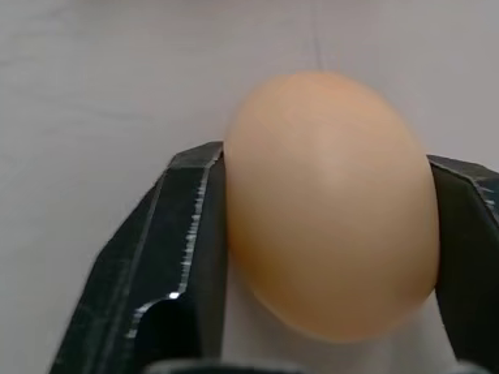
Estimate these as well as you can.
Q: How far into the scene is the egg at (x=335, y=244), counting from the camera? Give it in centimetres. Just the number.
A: 8
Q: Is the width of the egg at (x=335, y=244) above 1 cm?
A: yes
